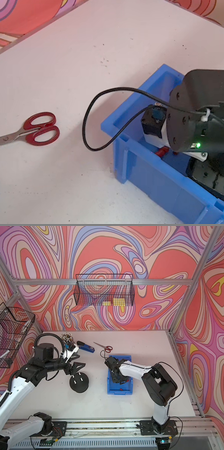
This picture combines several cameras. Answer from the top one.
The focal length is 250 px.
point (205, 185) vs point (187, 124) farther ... Point (205, 185).
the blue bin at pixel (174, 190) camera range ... 30.8 centimetres.
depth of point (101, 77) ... 55.8 centimetres.
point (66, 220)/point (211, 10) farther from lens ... Point (211, 10).
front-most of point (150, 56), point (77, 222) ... Point (77, 222).
